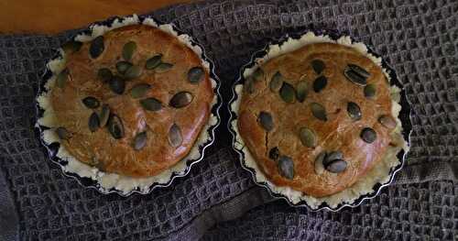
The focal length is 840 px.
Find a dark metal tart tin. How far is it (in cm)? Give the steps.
Pixel: (174, 174)
Edges: (42, 143), (218, 90)
Size in pixels = √((218 − 42)² + (143 − 90)²) = 184 px
Actual size ≈ 10.9 cm
Depth = focal length × actual size ÷ size in pixels = 840 × 10.9 ÷ 184 = 49.8 cm
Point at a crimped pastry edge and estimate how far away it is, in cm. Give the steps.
Pixel: (114, 178)
Edges: (114, 20), (127, 194)
Size in pixels = √((127 − 114)² + (194 − 20)²) = 174 px
Actual size ≈ 10.4 cm
Depth = focal length × actual size ÷ size in pixels = 840 × 10.4 ÷ 174 = 50.2 cm
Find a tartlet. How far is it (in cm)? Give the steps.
Pixel: (129, 105)
Edges: (45, 140), (210, 69)
Size in pixels = √((210 − 45)² + (140 − 69)²) = 180 px
Actual size ≈ 10.6 cm
Depth = focal length × actual size ÷ size in pixels = 840 × 10.6 ÷ 180 = 49.5 cm
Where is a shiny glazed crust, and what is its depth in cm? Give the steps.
Pixel: (129, 105)
Edges: (63, 144), (201, 63)
Size in pixels = √((201 − 63)² + (144 − 63)²) = 160 px
Actual size ≈ 9.4 cm
Depth = focal length × actual size ÷ size in pixels = 840 × 9.4 ÷ 160 = 49.4 cm
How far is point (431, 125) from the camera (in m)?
0.548
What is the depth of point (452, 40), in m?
0.560
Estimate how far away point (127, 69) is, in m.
0.495
